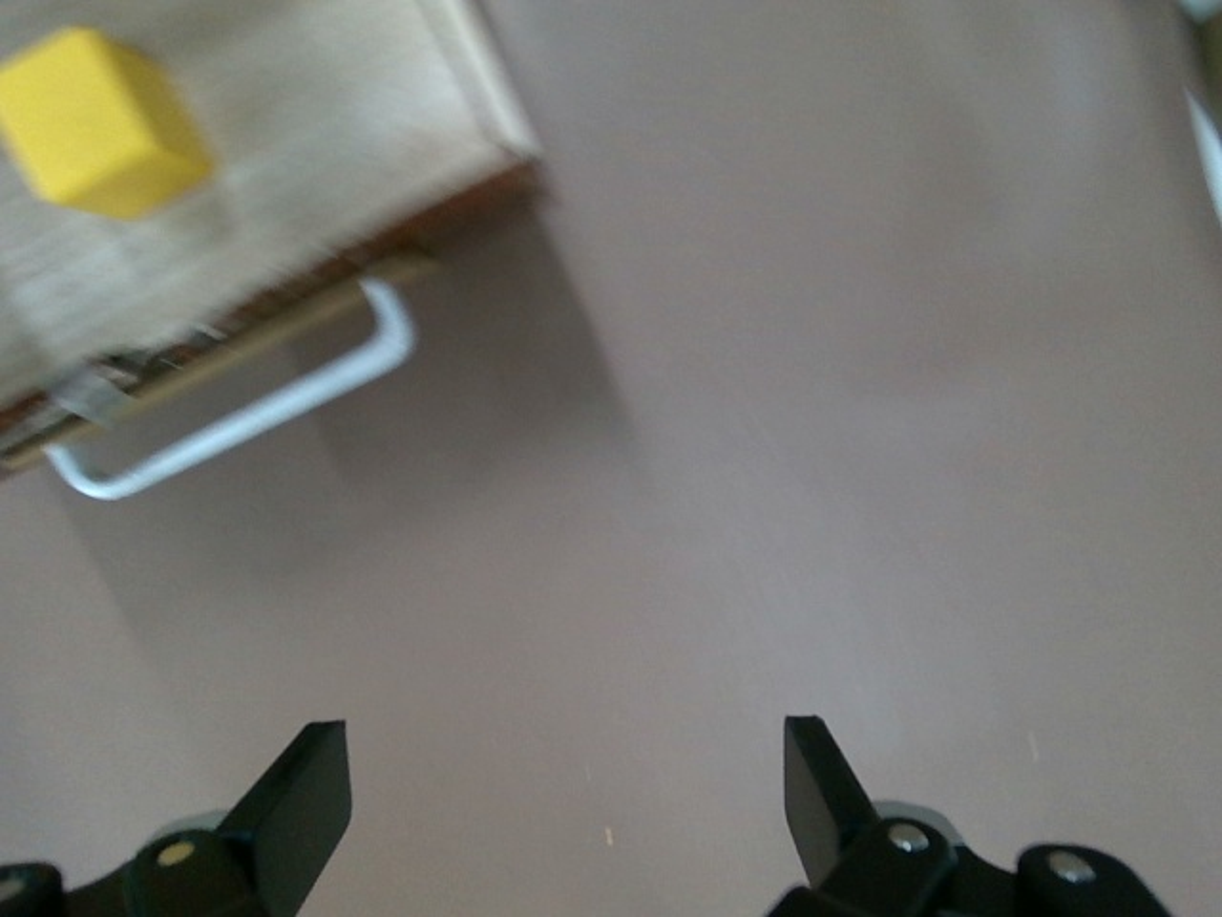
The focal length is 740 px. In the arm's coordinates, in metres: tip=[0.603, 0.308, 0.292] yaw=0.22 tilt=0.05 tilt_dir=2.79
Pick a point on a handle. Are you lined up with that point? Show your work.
Handle: pixel (388, 348)
Where the gripper would land: (614, 516)
Gap right in the picture ≈ -0.091 m
Gap up in the picture ≈ 0.095 m
Picture right, in the arm's axes = (cos(yaw), sin(yaw)) = (cos(0.22), sin(0.22)) = (0.976, 0.218)
Picture up, in the arm's axes = (-sin(yaw), cos(yaw)) = (-0.218, 0.976)
Move = gap right · picture right + gap up · picture up = -0.091 · (0.976, 0.218) + 0.095 · (-0.218, 0.976) = (-0.110, 0.073) m
Goal = tip + move = (0.603, 0.308) + (-0.110, 0.073) = (0.493, 0.381) m
Distance to move = √((-0.110)² + 0.073²) = 0.132 m
Lined up (within 0.02 m)? 0.132 ≥ 0.02, so no
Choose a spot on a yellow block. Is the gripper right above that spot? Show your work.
Yellow block: pixel (104, 138)
Where the gripper would land: (614, 516)
Gap right in the picture ≈ -0.188 m
Gap up in the picture ≈ 0.174 m
Picture right, in the arm's axes = (cos(yaw), sin(yaw)) = (cos(0.22), sin(0.22)) = (0.976, 0.218)
Picture up, in the arm's axes = (-sin(yaw), cos(yaw)) = (-0.218, 0.976)
Move = gap right · picture right + gap up · picture up = -0.188 · (0.976, 0.218) + 0.174 · (-0.218, 0.976) = (-0.221, 0.129) m
Goal = tip + move = (0.603, 0.308) + (-0.221, 0.129) = (0.382, 0.437) m
Distance to move = √((-0.221)² + 0.129²) = 0.256 m
Lined up (within 0.02 m)? 0.256 ≥ 0.02, so no
